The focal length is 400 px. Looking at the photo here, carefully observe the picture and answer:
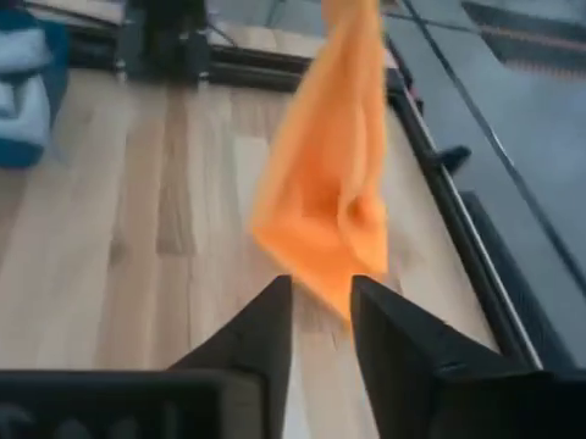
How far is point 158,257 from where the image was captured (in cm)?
38.7

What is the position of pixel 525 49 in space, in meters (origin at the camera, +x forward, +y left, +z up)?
(3.217, -1.872, 1.373)

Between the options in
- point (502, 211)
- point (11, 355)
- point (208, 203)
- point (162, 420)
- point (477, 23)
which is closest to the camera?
point (162, 420)

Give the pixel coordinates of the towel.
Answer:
(332, 159)

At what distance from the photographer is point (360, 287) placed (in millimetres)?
96

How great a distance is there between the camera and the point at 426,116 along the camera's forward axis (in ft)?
7.567

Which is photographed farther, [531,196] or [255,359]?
[531,196]

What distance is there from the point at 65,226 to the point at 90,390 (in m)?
0.403

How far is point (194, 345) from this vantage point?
34.6 cm

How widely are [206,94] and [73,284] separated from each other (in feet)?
1.053

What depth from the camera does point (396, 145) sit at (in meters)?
0.594

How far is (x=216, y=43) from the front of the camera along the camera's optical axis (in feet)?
1.981

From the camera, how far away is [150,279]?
371mm

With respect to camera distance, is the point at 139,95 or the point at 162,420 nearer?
the point at 162,420

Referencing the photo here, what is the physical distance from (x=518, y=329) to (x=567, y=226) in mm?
1977

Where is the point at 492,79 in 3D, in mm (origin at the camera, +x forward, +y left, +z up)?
(2788, -1393, 977)

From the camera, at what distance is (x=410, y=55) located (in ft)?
8.904

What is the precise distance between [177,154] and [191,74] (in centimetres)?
14.3
